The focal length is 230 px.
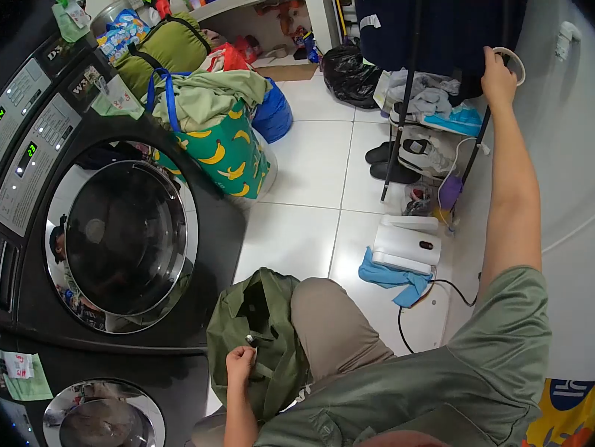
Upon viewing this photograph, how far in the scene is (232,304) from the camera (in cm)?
66.5

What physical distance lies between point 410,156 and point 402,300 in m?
0.56

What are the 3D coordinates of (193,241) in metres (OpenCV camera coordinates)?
(-0.359, 0.060, 0.731)

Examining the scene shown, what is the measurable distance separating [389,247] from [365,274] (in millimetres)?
136

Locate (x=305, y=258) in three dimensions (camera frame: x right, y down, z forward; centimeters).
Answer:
(3.4, 14.3, 93.6)

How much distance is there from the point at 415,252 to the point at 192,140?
33.51 inches

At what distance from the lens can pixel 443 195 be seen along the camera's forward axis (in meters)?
0.73

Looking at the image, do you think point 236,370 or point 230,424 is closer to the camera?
point 230,424

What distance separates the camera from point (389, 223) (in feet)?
2.82

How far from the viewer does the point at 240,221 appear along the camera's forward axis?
1025 mm

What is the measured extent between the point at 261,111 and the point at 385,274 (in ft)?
3.21

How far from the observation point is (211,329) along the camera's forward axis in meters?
0.75

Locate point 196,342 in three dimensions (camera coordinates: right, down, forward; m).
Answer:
(-0.465, 0.532, 0.864)

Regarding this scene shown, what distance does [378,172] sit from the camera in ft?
3.36

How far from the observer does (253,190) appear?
2.883 feet

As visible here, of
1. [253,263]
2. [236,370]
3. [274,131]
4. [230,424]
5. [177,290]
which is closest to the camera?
[230,424]

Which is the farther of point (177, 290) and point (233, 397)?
point (177, 290)

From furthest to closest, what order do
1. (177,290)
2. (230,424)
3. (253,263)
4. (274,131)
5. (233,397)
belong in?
(274,131)
(253,263)
(177,290)
(233,397)
(230,424)

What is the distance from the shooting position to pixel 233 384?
0.39 meters

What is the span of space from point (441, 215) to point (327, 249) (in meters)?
0.50

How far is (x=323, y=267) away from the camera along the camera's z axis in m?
0.90

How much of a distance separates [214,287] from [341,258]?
595 mm

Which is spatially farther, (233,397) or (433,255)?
(433,255)
